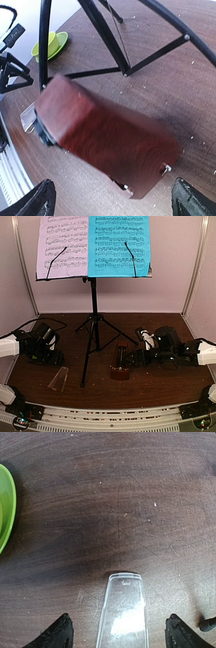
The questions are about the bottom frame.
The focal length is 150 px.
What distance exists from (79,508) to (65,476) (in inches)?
1.83

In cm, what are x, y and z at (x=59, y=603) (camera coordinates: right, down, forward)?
(-6.1, 7.8, 17.1)

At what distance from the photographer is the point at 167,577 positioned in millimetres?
173

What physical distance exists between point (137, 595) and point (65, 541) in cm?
10.7

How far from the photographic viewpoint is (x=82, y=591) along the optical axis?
172mm

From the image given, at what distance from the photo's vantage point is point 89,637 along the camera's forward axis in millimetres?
169

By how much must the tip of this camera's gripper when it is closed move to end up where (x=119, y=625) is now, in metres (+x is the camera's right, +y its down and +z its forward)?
(0.006, 0.052, 0.079)

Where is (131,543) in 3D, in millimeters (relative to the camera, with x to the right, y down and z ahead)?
(27, 4, 174)

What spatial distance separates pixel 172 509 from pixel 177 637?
5.89 inches

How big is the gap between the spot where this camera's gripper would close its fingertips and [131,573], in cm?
8.6

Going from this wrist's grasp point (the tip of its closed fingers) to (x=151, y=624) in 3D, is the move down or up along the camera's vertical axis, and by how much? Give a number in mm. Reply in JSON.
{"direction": "down", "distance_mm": 54}

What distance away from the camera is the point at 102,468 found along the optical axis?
17.7 cm

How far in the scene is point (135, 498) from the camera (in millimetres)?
176

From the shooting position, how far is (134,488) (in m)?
0.176

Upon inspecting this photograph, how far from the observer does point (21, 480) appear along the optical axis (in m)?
0.175

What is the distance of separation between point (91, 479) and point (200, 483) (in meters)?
0.150

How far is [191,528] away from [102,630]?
0.577 feet

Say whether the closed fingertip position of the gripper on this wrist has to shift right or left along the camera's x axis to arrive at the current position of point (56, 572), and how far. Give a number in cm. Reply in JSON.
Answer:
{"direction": "left", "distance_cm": 6.9}

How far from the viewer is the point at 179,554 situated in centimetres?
17.4

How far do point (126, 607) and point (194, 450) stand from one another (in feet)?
0.812

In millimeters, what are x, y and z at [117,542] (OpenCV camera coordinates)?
(11, 3, 174)

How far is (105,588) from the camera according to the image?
172 millimetres
